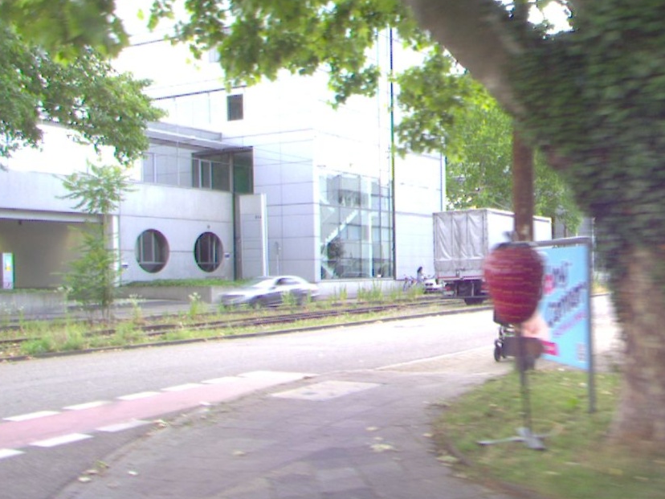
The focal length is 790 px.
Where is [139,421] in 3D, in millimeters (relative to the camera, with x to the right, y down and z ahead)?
(-1922, 1708, 8668)

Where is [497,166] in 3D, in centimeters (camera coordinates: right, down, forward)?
(1442, -706, 6806)

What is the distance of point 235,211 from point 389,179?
10393 millimetres

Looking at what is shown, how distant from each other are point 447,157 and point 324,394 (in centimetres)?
446

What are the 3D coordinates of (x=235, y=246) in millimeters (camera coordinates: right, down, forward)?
(-5887, -166, 53174)

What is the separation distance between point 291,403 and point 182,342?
400 inches

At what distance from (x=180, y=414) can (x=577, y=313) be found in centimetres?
443

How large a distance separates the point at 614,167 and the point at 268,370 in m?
8.68

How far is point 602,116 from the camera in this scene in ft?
15.0

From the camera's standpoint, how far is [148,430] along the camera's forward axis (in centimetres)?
820

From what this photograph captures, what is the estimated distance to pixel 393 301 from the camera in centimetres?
3807

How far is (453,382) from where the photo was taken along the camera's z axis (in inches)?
381

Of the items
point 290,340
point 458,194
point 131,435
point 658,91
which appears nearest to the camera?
point 658,91

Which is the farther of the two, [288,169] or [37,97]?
[288,169]

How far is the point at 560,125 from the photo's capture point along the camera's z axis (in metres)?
4.74

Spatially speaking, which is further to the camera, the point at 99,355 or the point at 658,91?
the point at 99,355

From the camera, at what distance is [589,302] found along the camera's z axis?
679 cm

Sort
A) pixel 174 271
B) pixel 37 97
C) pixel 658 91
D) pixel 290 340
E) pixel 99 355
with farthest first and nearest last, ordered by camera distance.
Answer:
pixel 174 271
pixel 37 97
pixel 290 340
pixel 99 355
pixel 658 91

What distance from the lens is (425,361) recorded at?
12718 mm

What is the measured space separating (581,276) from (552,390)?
5.95 ft

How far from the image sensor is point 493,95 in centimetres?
499

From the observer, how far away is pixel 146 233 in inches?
2031

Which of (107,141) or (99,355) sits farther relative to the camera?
(107,141)
